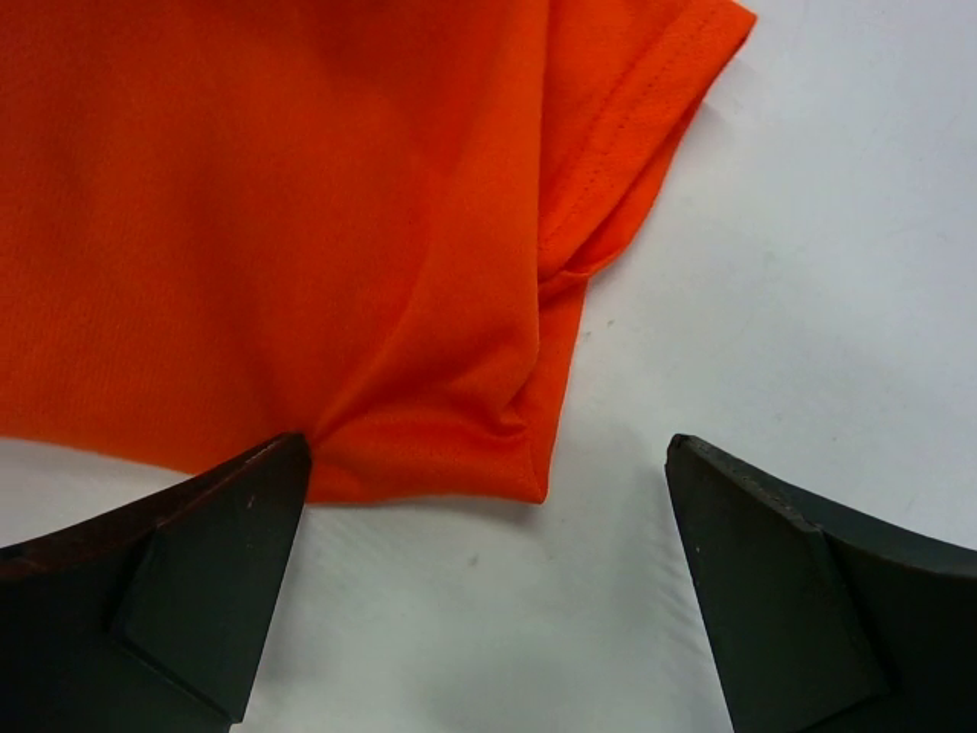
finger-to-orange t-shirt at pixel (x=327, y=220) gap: 68 mm
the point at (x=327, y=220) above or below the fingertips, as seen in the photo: above
